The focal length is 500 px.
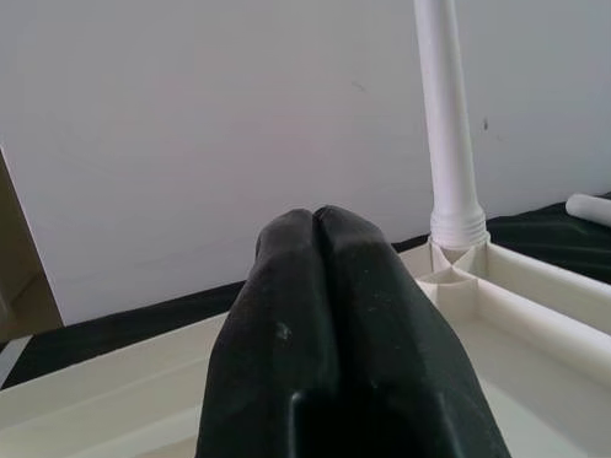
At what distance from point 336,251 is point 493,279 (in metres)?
0.378

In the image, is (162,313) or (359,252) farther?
(162,313)

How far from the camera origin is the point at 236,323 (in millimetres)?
65

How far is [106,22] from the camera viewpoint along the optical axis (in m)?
0.463

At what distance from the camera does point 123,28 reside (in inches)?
18.44

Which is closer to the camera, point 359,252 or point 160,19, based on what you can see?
point 359,252

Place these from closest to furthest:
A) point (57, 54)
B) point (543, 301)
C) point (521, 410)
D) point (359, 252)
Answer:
1. point (359, 252)
2. point (521, 410)
3. point (543, 301)
4. point (57, 54)

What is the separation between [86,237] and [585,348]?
0.452 m

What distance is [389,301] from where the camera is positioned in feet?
0.213

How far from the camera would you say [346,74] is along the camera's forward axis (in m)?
0.530

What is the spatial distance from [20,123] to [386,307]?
0.507 metres

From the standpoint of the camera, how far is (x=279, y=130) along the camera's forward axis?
529 millimetres

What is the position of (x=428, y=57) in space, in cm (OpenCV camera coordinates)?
(10.1, -14.2, 40.9)

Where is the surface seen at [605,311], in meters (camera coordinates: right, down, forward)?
(0.197, 0.054, 0.335)

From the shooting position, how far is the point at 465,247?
1.420 feet

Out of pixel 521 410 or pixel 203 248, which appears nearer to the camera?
pixel 521 410

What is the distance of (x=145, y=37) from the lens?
47.5 cm

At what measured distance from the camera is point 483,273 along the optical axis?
42.6 cm

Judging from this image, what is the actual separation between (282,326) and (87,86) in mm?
488

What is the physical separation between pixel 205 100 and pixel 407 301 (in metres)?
0.475

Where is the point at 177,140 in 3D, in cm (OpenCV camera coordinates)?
(-13.4, -9.2, 50.6)

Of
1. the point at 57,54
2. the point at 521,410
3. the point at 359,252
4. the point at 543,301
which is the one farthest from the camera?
the point at 57,54

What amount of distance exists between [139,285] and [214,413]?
0.508 m
